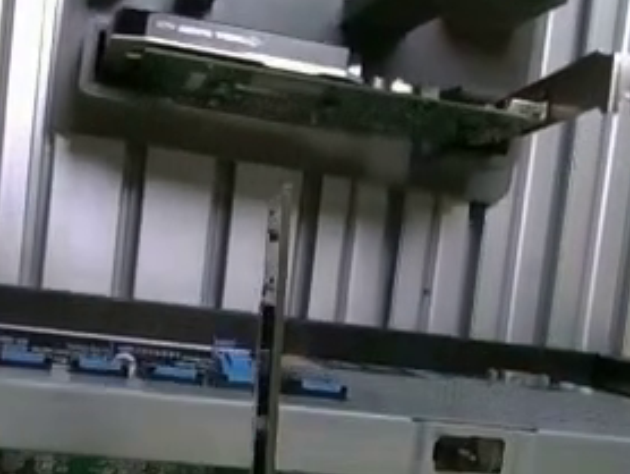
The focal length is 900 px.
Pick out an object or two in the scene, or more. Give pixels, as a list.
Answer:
- ram (268, 404)

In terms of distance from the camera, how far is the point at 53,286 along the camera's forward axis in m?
0.367

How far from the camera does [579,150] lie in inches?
17.61

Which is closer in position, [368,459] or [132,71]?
[368,459]

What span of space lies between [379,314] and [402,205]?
50 mm

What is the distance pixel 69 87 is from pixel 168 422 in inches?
7.90

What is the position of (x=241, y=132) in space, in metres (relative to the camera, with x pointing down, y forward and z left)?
(-0.044, 0.389, 0.032)

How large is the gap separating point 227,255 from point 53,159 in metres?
0.085

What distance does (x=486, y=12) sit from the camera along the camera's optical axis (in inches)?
16.13

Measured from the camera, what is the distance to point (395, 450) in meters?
0.231

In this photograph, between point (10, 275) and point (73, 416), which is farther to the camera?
point (10, 275)

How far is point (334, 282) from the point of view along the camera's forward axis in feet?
1.339

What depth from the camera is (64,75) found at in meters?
0.368

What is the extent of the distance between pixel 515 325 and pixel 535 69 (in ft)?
0.388

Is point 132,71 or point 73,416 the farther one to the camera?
point 132,71

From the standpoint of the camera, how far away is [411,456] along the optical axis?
9.14 inches

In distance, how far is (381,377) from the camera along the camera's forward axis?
1.135 feet

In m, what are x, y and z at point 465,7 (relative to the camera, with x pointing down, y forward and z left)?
(-0.096, 0.407, -0.062)
